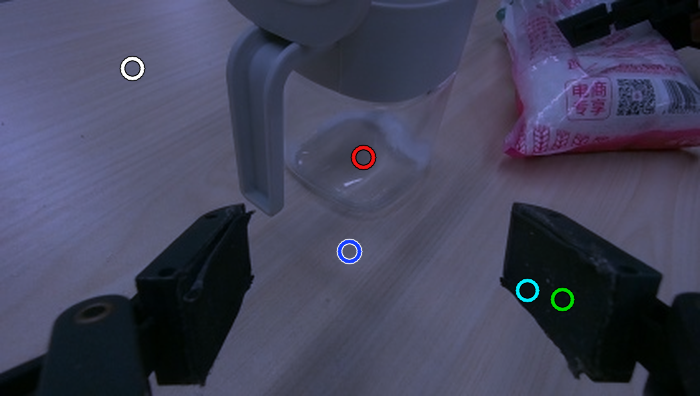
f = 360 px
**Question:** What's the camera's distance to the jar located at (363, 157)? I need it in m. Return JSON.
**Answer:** {"value_m": 0.219}

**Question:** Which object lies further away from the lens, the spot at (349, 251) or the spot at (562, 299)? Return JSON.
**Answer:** {"value": "spot at (349, 251)"}

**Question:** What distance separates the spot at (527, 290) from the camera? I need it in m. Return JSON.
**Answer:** {"value_m": 0.090}

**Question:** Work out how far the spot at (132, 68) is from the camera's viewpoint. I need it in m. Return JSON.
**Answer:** {"value_m": 0.274}

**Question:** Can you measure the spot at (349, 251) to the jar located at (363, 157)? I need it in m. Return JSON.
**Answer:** {"value_m": 0.071}

